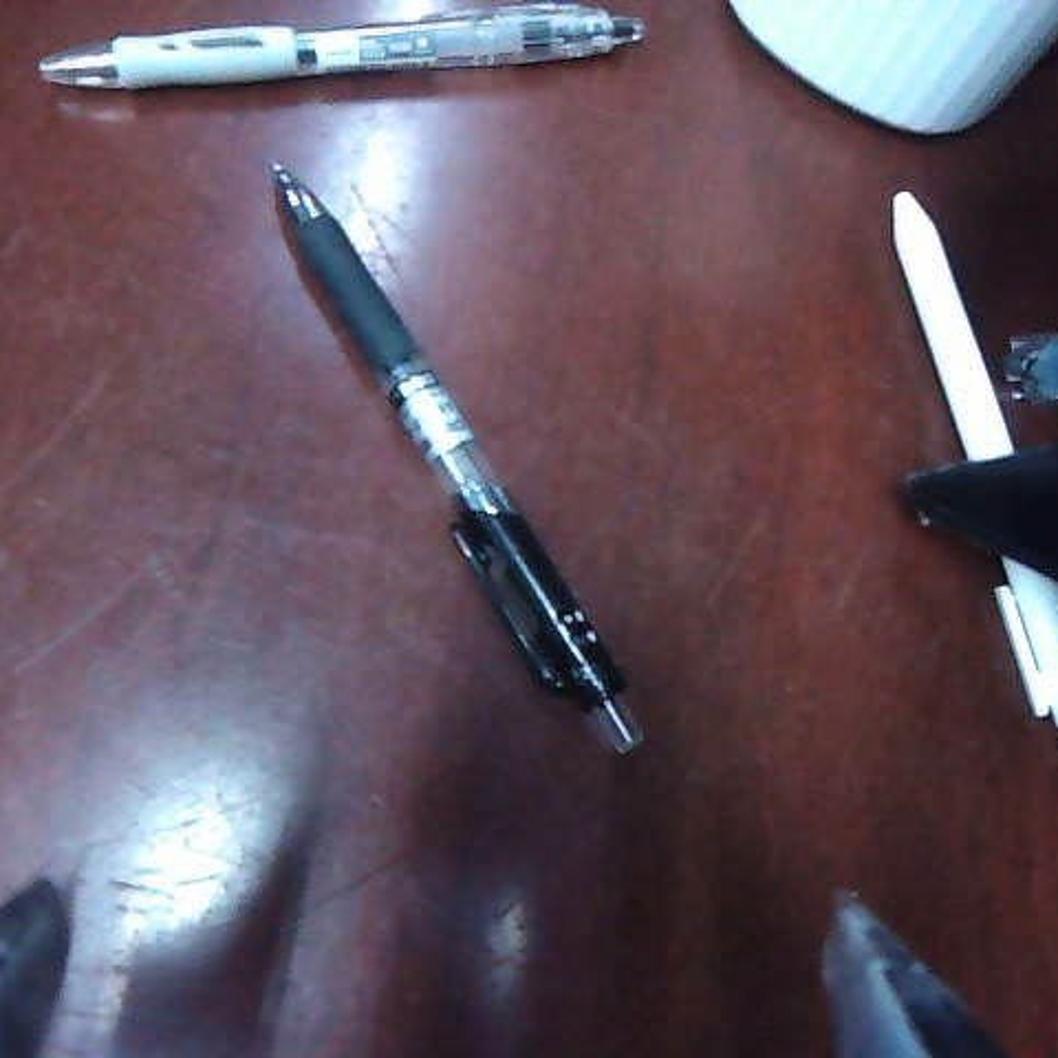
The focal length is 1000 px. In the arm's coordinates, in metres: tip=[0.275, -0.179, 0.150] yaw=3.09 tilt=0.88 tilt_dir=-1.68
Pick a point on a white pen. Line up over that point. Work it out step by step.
White pen: pixel (1052, 666)
Spot straight below the gripper: (451, 929)
Offset right in the picture ≈ 0.133 m
Offset up in the picture ≈ 0.059 m
Picture right, in the arm's axes = (cos(yaw), sin(yaw)) = (cos(3.09), sin(3.09)) = (-0.999, 0.052)
Picture up, in the arm's axes = (-sin(yaw), cos(yaw)) = (-0.052, -0.999)
Move = offset right × picture right + offset up × picture up = 0.133 × (-0.999, 0.052) + 0.059 × (-0.052, -0.999) = (-0.136, -0.052) m
New position = tip + move = (0.275, -0.179) + (-0.136, -0.052) = (0.139, -0.231) m
Distance to move = √((-0.136)² + (-0.052)²) = 0.146 m
Lined up to begin with (within 0.02 m)? 0.146 ≥ 0.02, so no
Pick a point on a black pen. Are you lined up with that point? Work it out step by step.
Black pen: pixel (530, 594)
Spot straight below the gripper: (451, 929)
Offset right in the picture ≈ 0.013 m
Offset up in the picture ≈ 0.065 m
Picture right, in the arm's axes = (cos(yaw), sin(yaw)) = (cos(3.09), sin(3.09)) = (-0.999, 0.052)
Picture up, in the arm's axes = (-sin(yaw), cos(yaw)) = (-0.052, -0.999)
Move = offset right × picture right + offset up × picture up = 0.013 × (-0.999, 0.052) + 0.065 × (-0.052, -0.999) = (-0.016, -0.064) m
New position = tip + move = (0.275, -0.179) + (-0.016, -0.064) = (0.259, -0.243) m
Distance to move = √((-0.016)² + (-0.064)²) = 0.066 m
Lined up (within 0.02 m)? 0.066 ≥ 0.02, so no
